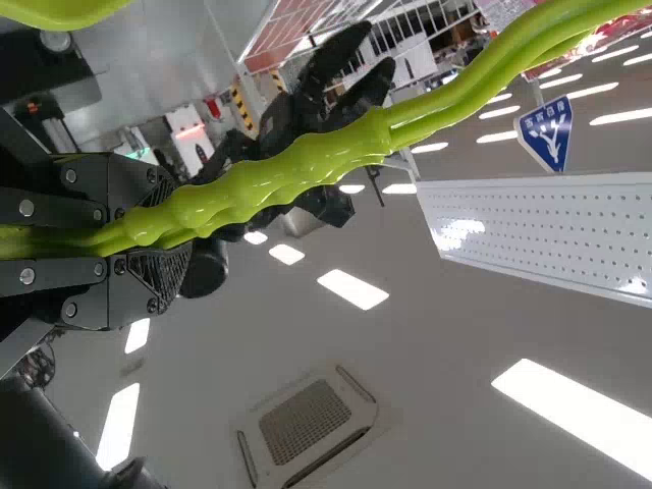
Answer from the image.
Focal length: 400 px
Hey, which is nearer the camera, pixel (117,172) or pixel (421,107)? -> Pixel (421,107).
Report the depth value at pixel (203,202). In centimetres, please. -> Looks like 12.5 centimetres.
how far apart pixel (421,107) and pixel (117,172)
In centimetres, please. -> They're about 11.3 centimetres apart.
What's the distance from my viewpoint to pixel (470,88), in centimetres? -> Its depth is about 11.2 centimetres.
